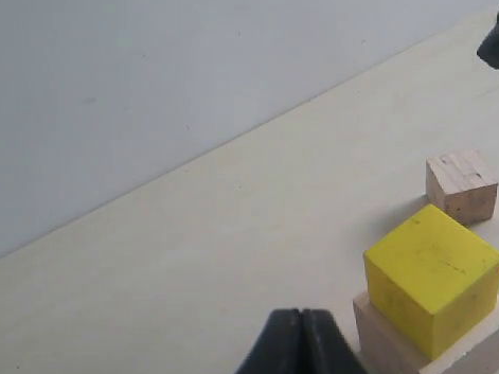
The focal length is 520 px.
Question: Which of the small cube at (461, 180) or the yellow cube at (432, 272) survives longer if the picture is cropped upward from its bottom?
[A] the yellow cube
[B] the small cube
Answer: B

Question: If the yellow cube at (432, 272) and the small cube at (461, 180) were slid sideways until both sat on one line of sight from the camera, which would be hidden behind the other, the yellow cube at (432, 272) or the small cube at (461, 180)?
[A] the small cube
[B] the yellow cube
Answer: A

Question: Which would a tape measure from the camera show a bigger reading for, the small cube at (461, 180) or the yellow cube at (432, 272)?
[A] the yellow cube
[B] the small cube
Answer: B

